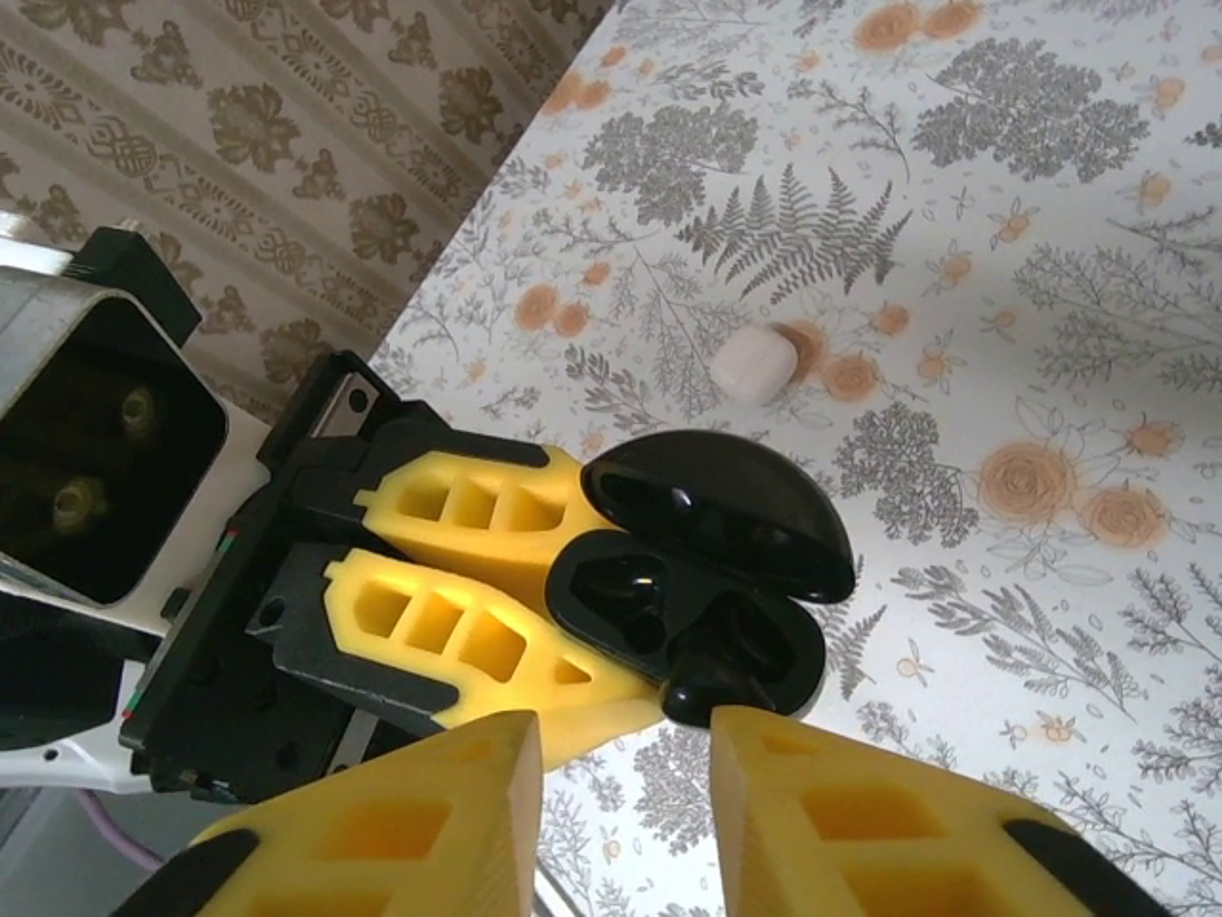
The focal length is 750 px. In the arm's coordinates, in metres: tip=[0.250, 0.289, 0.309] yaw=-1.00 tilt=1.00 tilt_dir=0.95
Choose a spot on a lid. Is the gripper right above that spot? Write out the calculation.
Lid: pixel (715, 497)
Going straight down, the gripper lands at: (965, 794)
Offset right in the image ≈ 0.010 m (as if seen from straight overhead; perspective puts the point's pixel left of the landing spot)
Offset up in the image ≈ 0.035 m
Image right, in the arm's axes = (cos(yaw), sin(yaw)) = (cos(-1.00), sin(-1.00)) = (0.540, -0.841)
Image up, in the arm's axes = (-sin(yaw), cos(yaw)) = (0.841, 0.540)
Move = offset right × image right + offset up × image up = 0.010 × (0.540, -0.841) + 0.035 × (0.841, 0.540) = (0.035, 0.010) m
New position = tip + move = (0.250, 0.289) + (0.035, 0.010) = (0.285, 0.299) m
Distance to move = √(0.035² + 0.010²) = 0.036 m
Lined up (within 0.02 m)? 0.036 ≥ 0.02, so no
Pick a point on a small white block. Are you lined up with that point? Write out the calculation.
Small white block: pixel (753, 367)
Going straight down, the gripper lands at: (965, 794)
Offset right in the image ≈ -0.063 m
Offset up in the image ≈ 0.226 m
Image right, in the arm's axes = (cos(yaw), sin(yaw)) = (cos(-1.00), sin(-1.00)) = (0.540, -0.841)
Image up, in the arm's axes = (-sin(yaw), cos(yaw)) = (0.841, 0.540)
Move = offset right × image right + offset up × image up = -0.063 × (0.540, -0.841) + 0.226 × (0.841, 0.540) = (0.156, 0.175) m
New position = tip + move = (0.250, 0.289) + (0.156, 0.175) = (0.406, 0.464) m
Distance to move = √(0.156² + 0.175²) = 0.234 m
Lined up (within 0.02 m)? 0.234 ≥ 0.02, so no
